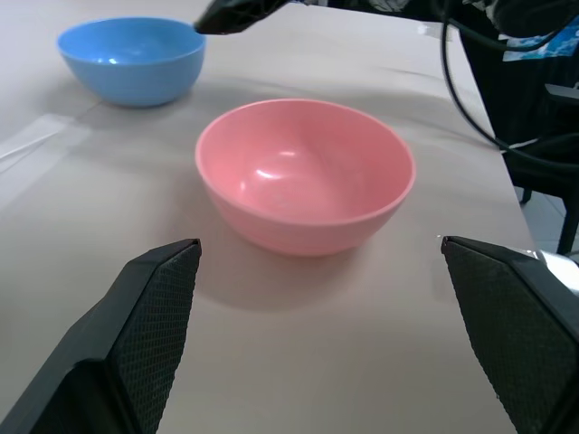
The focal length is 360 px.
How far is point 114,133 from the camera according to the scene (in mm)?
321

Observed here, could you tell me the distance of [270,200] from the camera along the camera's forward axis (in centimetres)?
26.0

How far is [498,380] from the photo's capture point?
0.248 ft

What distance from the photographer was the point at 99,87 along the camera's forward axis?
12.72 inches

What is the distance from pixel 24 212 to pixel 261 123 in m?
0.179

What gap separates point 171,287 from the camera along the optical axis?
0.080 meters

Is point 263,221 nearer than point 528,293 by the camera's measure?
No

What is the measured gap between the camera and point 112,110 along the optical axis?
13.70 inches

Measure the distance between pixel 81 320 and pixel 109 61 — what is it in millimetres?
400

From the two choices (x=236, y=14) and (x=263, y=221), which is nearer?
(x=263, y=221)

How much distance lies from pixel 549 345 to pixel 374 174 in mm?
195

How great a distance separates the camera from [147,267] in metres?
0.076

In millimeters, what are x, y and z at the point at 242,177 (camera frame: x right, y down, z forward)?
(-35, -30, 262)

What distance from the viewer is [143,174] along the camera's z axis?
0.919 ft

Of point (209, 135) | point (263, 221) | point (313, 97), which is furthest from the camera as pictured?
point (313, 97)

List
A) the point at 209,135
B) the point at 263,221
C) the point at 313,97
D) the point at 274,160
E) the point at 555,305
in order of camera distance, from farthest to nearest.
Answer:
the point at 313,97 > the point at 274,160 > the point at 209,135 > the point at 263,221 > the point at 555,305

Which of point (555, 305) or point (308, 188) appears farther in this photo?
point (308, 188)

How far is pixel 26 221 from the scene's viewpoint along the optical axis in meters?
0.240

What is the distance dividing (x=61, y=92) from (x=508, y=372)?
44.3 cm

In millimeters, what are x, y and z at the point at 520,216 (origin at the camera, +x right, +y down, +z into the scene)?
(178, -2, 273)

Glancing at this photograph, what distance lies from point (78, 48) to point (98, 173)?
161mm

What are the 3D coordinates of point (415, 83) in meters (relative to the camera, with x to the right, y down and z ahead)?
(0.154, -0.166, 0.434)

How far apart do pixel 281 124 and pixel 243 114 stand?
0.033m
